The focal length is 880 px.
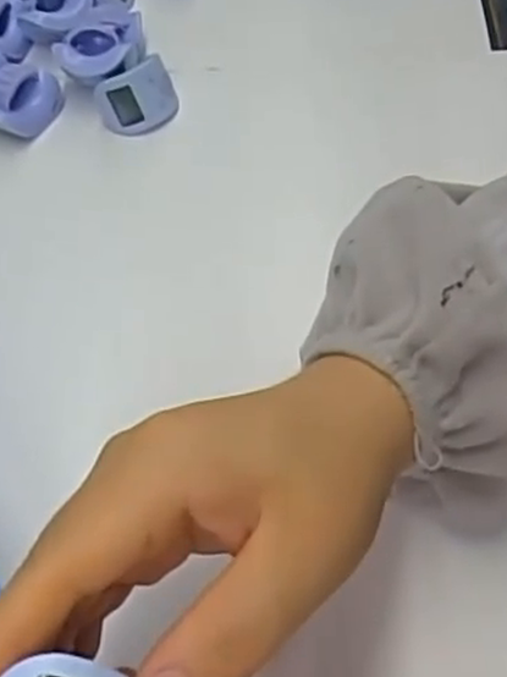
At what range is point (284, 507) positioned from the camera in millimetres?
228

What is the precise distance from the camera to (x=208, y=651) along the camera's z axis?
0.21 m

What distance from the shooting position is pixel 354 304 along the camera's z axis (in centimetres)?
28.5

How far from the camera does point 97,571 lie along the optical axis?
0.22 m

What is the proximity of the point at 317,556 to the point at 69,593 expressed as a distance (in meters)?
0.06

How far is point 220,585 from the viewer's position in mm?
220

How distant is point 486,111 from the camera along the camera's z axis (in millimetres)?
939

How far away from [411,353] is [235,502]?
72 mm

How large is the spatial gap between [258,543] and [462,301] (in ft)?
0.31

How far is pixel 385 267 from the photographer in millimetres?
290

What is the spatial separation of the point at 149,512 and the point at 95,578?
0.02 meters

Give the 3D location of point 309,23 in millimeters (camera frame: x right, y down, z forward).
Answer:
(56, -315, 846)

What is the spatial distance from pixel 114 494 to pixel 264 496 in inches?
1.47

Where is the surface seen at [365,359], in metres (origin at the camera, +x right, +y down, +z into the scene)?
(0.035, 0.006, 0.272)

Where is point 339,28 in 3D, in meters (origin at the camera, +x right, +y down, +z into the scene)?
(0.092, -0.333, 0.907)

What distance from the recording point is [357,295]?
11.26 inches

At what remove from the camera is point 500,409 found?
0.877ft
